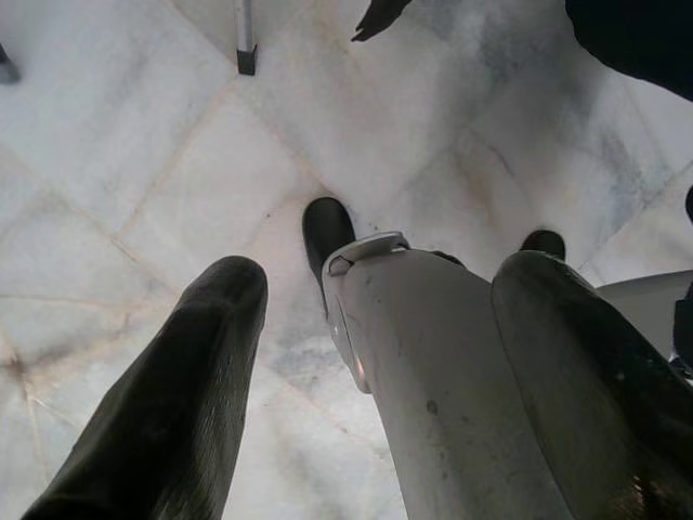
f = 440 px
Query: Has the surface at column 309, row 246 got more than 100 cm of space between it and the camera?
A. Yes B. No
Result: B.
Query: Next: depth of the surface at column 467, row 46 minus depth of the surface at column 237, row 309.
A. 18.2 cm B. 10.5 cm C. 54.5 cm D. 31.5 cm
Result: C.
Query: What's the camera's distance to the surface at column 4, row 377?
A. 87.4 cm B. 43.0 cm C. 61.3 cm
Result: C.
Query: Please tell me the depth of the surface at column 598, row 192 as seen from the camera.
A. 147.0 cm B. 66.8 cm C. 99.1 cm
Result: B.
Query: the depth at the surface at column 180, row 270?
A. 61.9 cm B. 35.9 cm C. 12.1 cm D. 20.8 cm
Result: A.
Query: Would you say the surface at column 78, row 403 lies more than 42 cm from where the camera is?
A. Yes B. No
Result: A.
